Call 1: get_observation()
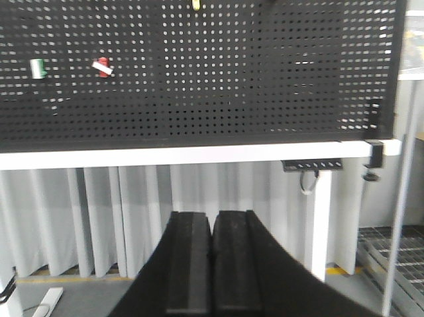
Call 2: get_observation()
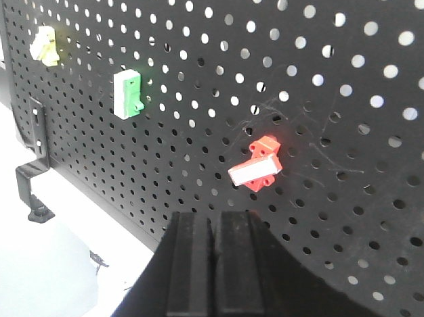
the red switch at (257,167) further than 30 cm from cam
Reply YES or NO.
NO
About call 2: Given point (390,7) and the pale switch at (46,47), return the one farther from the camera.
the pale switch at (46,47)
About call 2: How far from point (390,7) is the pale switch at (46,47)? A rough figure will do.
around 30 cm
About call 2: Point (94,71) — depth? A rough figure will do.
around 31 cm
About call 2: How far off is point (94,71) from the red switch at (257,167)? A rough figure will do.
around 19 cm
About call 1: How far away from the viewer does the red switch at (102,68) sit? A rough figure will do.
around 65 cm
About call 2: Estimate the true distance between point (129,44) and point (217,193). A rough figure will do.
around 14 cm
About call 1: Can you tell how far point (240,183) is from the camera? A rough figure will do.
around 147 cm
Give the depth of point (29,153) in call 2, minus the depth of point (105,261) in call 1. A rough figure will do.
-109 cm
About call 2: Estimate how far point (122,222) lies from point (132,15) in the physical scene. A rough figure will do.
around 22 cm
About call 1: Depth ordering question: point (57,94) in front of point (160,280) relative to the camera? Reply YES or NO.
NO
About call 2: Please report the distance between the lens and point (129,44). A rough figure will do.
around 27 cm
